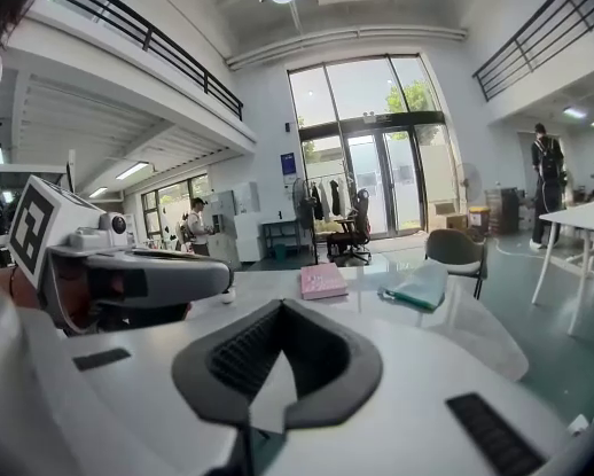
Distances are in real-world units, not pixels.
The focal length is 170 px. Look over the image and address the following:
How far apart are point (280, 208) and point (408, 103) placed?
3.806 meters

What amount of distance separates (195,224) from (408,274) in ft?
11.846

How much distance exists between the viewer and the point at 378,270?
0.733 metres

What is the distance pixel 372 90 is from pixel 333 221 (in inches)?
124.81

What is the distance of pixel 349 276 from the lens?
72.2 centimetres

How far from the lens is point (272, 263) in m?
3.273

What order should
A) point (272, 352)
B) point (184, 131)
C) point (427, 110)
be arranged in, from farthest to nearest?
point (427, 110), point (184, 131), point (272, 352)

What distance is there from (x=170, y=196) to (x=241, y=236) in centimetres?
293.0

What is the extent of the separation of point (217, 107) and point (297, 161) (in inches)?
73.44

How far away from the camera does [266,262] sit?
340.0 centimetres

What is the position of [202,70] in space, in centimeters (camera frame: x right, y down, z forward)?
(-155.8, -276.7, 181.6)

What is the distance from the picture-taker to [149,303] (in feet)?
0.280

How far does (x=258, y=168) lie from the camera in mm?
3527

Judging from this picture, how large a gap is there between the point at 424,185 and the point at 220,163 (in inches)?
184.66

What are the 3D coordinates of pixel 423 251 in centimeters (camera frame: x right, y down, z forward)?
(206.3, 27.4, 252.9)

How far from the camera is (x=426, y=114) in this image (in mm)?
2776

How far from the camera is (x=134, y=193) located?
424.0 centimetres

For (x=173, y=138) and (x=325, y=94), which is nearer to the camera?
(x=173, y=138)

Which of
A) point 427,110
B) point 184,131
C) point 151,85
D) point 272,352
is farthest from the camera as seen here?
point 427,110

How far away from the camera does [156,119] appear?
167.8 cm

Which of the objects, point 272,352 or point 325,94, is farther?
point 325,94

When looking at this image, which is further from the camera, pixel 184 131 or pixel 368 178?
pixel 368 178

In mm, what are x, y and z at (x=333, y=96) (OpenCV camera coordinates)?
(882, -3123, 3088)
